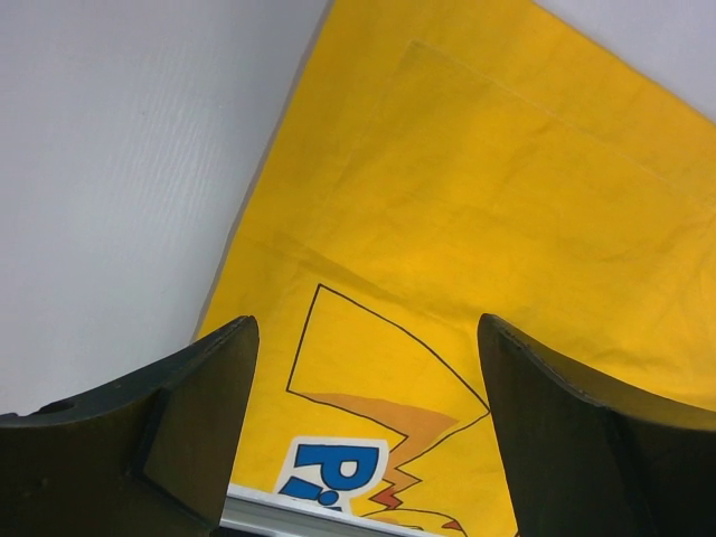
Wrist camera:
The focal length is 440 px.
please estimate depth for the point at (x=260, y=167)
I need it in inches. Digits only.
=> 10.0
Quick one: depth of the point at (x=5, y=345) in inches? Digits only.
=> 11.2
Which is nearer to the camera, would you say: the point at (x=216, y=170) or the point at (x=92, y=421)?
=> point at (x=92, y=421)
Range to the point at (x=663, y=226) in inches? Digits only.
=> 11.4
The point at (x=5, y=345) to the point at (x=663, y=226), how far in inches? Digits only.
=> 17.5
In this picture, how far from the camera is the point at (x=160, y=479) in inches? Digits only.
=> 3.2
